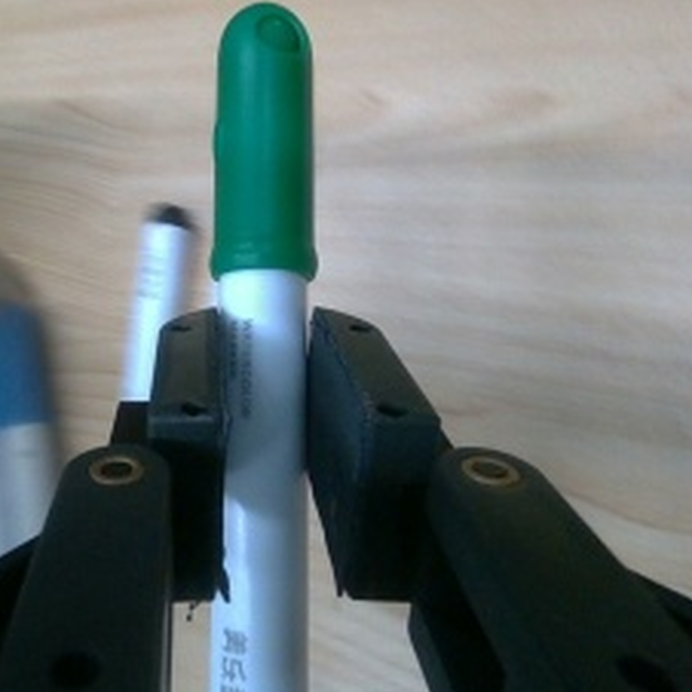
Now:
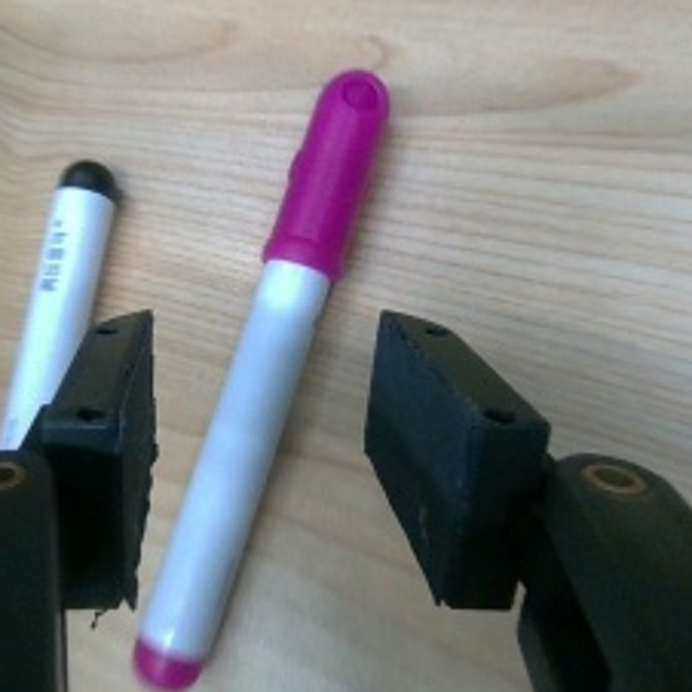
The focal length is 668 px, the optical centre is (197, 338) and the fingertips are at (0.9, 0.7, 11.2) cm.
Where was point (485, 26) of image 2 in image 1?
[446, 73]
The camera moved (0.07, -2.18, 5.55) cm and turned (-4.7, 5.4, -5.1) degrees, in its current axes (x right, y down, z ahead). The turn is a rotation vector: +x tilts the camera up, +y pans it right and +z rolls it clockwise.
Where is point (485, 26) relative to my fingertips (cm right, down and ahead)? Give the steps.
Same point in image 1: (446, 73)
Lens distortion: small
With the camera's turn undone = (446, 73) rotated by (4.7, -5.4, 5.1) degrees = (409, 38)
Parallax in x = 409 - 485 = -76 px
Pixels from centre = 409 - 197 = 212 px
Depth = (focal length * move right - pixels from centre * move ahead) / parallax = (668 * 0.07 - 212 * 5.55) / (-76) = (46.76 - 1176.6) / (-76) = -1129.84 / (-76) = 14.9 cm
Right of the camera ~ 6.5 cm
Down from the camera ~ -7.1 cm
Offset = (right, down, depth) - fingertips = (6.5, -7.1, 14.9) - (0.9, 0.7, 11.2) = (5.6, -7.8, 3.7) cm
Between the fingers? no
